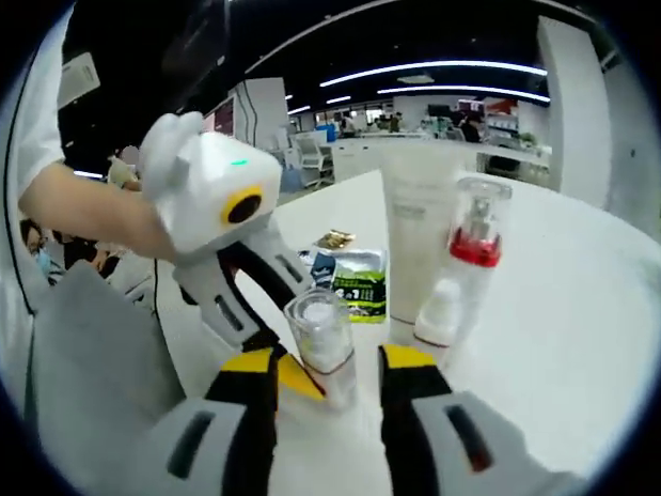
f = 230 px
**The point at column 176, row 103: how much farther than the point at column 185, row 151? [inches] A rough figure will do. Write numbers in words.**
seventeen inches

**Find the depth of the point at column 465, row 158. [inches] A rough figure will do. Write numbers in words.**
seventy-one inches

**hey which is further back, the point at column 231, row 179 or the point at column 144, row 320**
the point at column 144, row 320

